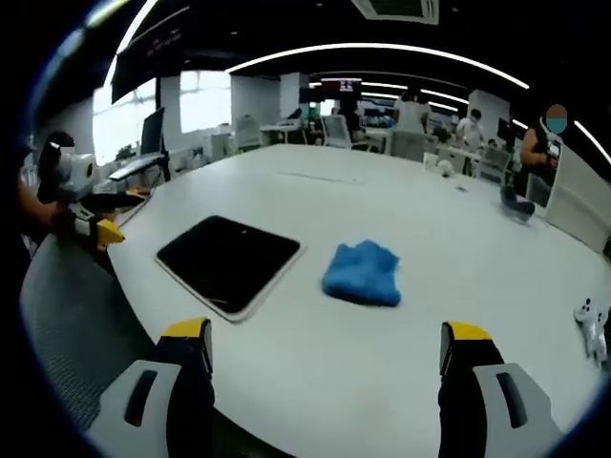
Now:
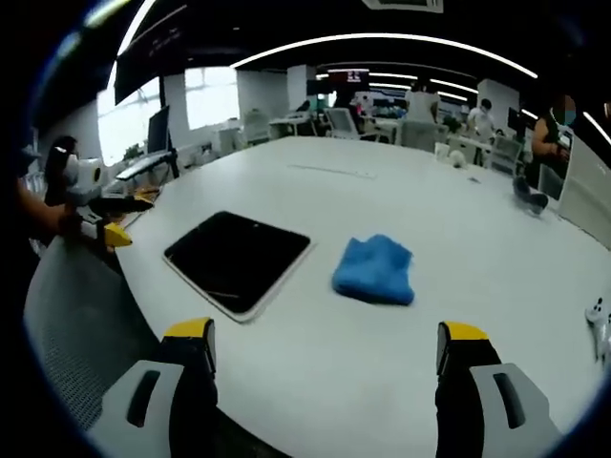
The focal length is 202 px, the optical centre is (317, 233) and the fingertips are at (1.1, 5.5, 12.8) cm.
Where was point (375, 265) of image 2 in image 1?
[363, 269]
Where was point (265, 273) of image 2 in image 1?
[257, 275]
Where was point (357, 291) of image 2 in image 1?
[346, 293]
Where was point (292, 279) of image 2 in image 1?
[283, 281]
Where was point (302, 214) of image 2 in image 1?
[292, 218]
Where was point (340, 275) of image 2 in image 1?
[329, 278]
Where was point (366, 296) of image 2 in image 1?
[355, 298]
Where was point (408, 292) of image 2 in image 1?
[394, 294]
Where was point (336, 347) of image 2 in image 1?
[327, 346]
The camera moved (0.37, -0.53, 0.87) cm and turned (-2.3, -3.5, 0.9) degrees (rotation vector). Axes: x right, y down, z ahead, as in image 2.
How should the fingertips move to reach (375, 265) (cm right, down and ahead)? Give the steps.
Same point in image 1: (363, 269)
Lens distortion: small
With the camera's turn undone = (363, 269) rotated by (2.3, 3.5, -0.9) degrees = (376, 260)
Parallax in y = 260 - 265 = -5 px, too small to triangulate
Depth ≈ 22.8 cm
Right of the camera ≈ 6.8 cm
Down from the camera ≈ 3.7 cm
Offset = (right, down, depth) - fingertips = (6.8, 3.7, 22.8) - (1.1, 5.5, 12.8) = (5.7, -1.8, 10.0) cm
Between the fingers? no
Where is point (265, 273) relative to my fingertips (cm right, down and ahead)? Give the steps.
Same point in image 1: (257, 275)
Lens distortion: small
With the camera's turn undone = (257, 275) rotated by (2.3, 3.5, -0.9) degrees = (271, 267)
Parallax in x = 271 - 265 = 6 px, too small to triangulate
Depth ≈ 24.6 cm
Right of the camera ≈ -6.5 cm
Down from the camera ≈ 5.0 cm
Offset = (right, down, depth) - fingertips = (-6.5, 5.0, 24.6) - (1.1, 5.5, 12.8) = (-7.6, -0.5, 11.8) cm
Between the fingers? no
